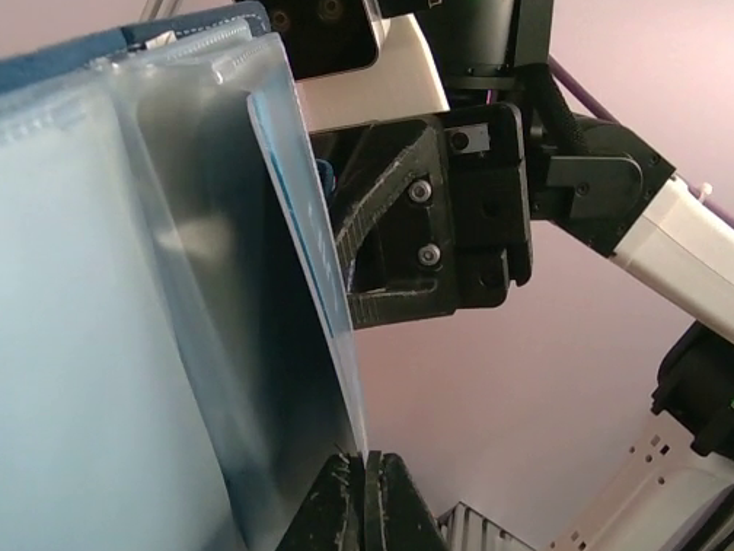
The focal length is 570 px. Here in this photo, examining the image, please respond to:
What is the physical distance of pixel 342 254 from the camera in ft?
0.477

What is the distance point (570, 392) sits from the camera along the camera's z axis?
2.541 ft

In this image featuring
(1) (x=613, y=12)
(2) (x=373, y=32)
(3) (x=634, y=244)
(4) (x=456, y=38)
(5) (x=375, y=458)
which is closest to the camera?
(5) (x=375, y=458)

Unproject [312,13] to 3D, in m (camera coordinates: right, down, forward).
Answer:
(-0.017, -0.080, 0.175)

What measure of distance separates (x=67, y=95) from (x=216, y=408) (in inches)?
1.91

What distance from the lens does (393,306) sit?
0.171 m

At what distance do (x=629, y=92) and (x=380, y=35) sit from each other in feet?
2.007

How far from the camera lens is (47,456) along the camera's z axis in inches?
2.37

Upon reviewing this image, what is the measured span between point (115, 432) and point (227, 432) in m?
0.023

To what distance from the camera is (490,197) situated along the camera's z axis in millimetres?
192

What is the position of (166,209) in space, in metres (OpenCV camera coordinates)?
(-0.028, -0.009, 0.080)

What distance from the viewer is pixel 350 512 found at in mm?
72

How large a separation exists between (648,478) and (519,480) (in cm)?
40.5

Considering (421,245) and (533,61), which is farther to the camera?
(533,61)

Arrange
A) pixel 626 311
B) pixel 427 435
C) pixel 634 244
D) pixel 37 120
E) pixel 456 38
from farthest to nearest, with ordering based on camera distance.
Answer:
pixel 427 435 → pixel 626 311 → pixel 634 244 → pixel 456 38 → pixel 37 120

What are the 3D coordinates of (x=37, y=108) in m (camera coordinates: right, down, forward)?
(-0.036, -0.018, 0.062)

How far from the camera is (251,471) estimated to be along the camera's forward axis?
0.308 ft

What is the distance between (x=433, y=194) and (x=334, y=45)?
57 mm

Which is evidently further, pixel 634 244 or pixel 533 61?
pixel 634 244

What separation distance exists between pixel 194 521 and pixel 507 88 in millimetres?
235

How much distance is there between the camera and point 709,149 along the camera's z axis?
683 millimetres

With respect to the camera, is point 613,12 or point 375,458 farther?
point 613,12

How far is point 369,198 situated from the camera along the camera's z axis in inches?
6.07
